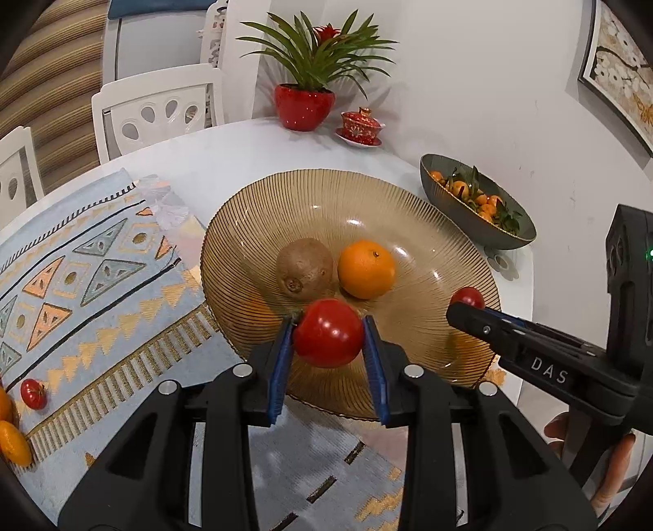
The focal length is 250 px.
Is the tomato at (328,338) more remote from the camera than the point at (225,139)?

No.

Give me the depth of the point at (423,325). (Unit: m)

It's roughly 0.241 m from the lens.

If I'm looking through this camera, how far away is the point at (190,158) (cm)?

Its depth is about 38.9 cm.

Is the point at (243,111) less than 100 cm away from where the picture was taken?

Yes.

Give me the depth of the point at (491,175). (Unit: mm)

Depth: 467 mm.

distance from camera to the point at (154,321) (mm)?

The point at (154,321) sits about 174 mm away.

